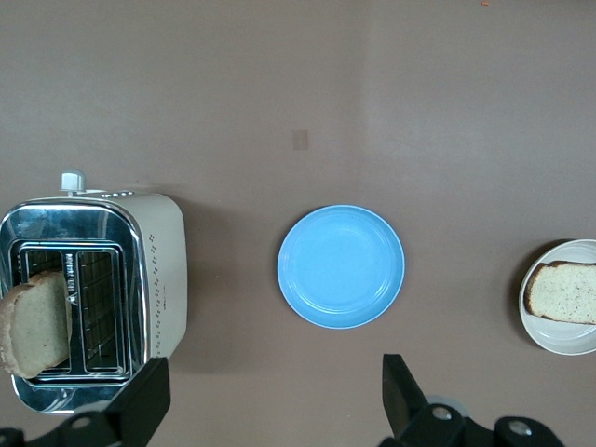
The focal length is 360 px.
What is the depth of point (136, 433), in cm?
12.0
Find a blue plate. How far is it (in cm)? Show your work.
Pixel: (340, 261)
Edge pixels: (277, 266), (404, 266)
Apparent span = 404 - 277 = 127 px
Physical span: about 19.8 cm
Distance from the camera = focal length * physical span / apparent span = 360 * 19.8 / 127 = 56.1 cm
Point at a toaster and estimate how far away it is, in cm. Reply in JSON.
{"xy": [116, 242], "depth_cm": 38.1}
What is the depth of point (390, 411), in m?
0.136
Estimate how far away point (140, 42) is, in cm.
52.1
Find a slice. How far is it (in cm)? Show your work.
Pixel: (35, 320)
Edge pixels: (35, 276), (35, 375)
Apparent span = 375 - 276 = 99 px
Physical span: about 10.4 cm
Distance from the camera = focal length * physical span / apparent span = 360 * 10.4 / 99 = 37.8 cm
